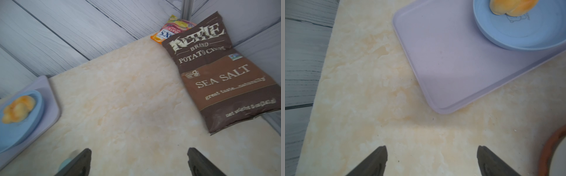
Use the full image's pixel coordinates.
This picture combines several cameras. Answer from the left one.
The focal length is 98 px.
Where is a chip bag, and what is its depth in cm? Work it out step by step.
Location: (224, 79)
Edges: (198, 23), (250, 119)
Span in the image = √((250 - 198)² + (119 - 23)²) = 109 px
Real span ≈ 25.1 cm
Distance from the camera = focal length × real span / span in the image = 98 × 25.1 / 109 = 22.6 cm
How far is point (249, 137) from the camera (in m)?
0.18
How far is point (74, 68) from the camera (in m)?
0.40
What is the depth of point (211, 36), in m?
0.26
